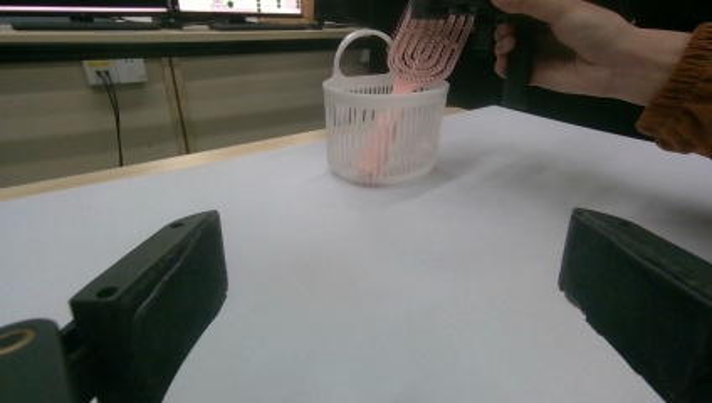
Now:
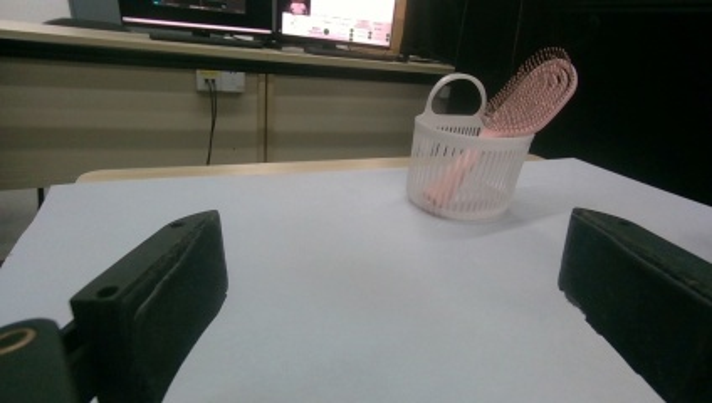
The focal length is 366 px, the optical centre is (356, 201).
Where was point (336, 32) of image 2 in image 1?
[242, 4]
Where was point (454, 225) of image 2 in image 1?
[384, 192]
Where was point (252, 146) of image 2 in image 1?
[170, 140]
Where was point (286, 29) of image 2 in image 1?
[184, 5]
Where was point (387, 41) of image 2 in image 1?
[298, 8]
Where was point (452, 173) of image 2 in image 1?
[373, 138]
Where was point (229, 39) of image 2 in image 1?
[118, 22]
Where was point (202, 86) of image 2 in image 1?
[94, 80]
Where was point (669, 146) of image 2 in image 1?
hidden
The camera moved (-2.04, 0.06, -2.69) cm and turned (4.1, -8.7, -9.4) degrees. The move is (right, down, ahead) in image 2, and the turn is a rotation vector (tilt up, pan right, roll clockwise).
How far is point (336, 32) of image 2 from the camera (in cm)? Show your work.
In image 1: (242, 4)
Lens distortion: small
With the camera's turn undone = (242, 4) rotated by (-4.1, 8.7, 9.4) degrees = (332, 31)
Parallax in x = 332 - 336 = -4 px, too small to triangulate
Estimated depth ~ 179.5 cm
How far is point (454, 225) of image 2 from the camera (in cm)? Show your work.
In image 1: (384, 192)
Lens distortion: small
With the camera's turn undone = (384, 192) rotated by (-4.1, 8.7, 9.4) degrees = (440, 228)
Parallax in x = 440 - 454 = -14 px
Pixels from centre = 440 - 356 = 84 px
Depth = (focal length * move right - pixels from centre * move ahead) / parallax = (366 * (-2.04) - 84 * (-2.69)) / (-14) = (-746.64 - (-225.96)) / (-14) = -520.68 / (-14) = 37.2 cm
